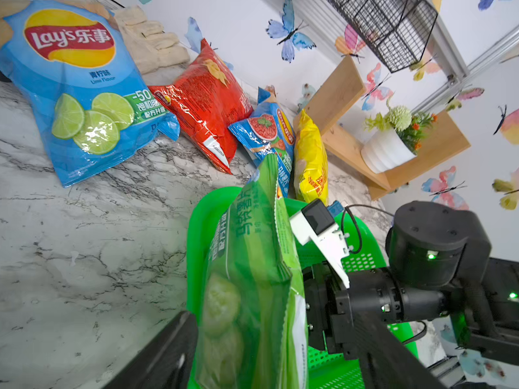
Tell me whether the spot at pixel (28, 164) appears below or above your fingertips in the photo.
The spot at pixel (28, 164) appears above the fingertips in the photo.
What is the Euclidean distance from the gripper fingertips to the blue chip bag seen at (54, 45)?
That's about 33.9 centimetres.
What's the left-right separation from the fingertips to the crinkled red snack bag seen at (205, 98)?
10.8 centimetres left, roughly.
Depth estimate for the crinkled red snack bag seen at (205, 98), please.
34.3 centimetres, roughly.
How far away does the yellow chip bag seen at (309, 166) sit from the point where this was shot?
It's about 41.5 centimetres away.
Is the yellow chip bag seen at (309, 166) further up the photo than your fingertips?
Yes.
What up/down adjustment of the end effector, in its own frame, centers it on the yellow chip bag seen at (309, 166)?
Shift 4.9 centimetres down.
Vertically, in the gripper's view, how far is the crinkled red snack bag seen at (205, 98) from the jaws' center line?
Nudge it 6.3 centimetres up.
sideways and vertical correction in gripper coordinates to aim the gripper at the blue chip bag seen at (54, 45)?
Shift 23.5 centimetres left and 11.9 centimetres up.
